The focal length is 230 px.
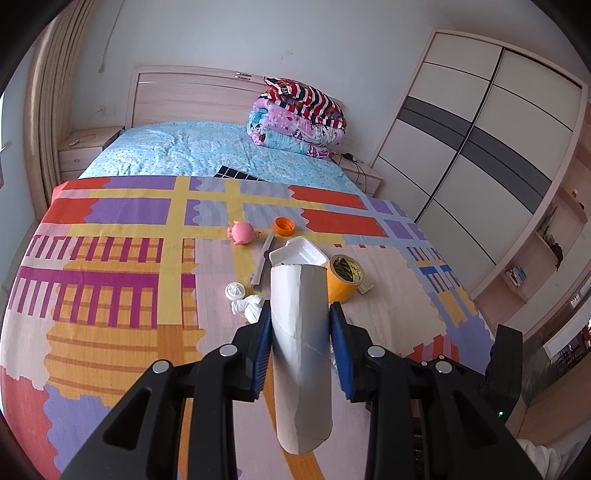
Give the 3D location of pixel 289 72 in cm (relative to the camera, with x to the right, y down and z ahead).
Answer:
(-9.9, -143.3, 138.1)

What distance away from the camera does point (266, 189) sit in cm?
40.0

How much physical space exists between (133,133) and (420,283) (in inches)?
69.17

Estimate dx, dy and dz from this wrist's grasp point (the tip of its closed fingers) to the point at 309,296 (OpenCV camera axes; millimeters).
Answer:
(4, -17, -36)

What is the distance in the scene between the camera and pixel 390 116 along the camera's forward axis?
74.87 inches

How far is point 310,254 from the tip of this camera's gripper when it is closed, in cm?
16.9

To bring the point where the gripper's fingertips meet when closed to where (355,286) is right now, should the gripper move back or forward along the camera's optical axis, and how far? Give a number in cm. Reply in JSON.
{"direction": "forward", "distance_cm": 12.0}

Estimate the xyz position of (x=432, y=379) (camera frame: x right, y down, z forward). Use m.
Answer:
(0.046, 0.044, 0.060)

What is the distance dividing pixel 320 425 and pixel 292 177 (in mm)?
1159

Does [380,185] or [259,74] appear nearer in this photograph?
[259,74]

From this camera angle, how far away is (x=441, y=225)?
5.421 ft

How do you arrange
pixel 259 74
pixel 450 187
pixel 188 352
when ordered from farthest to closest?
pixel 450 187, pixel 259 74, pixel 188 352

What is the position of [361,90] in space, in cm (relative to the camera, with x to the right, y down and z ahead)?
(54.7, -149.2, 163.8)

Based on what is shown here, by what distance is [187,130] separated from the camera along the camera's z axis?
1.27 metres

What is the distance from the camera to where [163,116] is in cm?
127.6

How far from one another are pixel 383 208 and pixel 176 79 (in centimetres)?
171.6

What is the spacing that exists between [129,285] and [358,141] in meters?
2.31

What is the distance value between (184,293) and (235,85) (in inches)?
69.57

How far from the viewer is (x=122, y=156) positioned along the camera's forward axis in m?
0.81

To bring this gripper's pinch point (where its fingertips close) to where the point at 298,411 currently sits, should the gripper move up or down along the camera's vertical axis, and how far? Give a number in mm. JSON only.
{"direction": "down", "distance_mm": 37}

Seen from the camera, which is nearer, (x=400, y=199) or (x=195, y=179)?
(x=195, y=179)

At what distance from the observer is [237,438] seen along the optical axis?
131 mm

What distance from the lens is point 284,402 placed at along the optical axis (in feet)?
0.29

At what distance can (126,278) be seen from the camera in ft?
0.61

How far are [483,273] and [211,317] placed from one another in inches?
72.92

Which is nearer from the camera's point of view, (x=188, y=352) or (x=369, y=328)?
(x=188, y=352)

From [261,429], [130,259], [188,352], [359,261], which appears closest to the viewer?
[261,429]
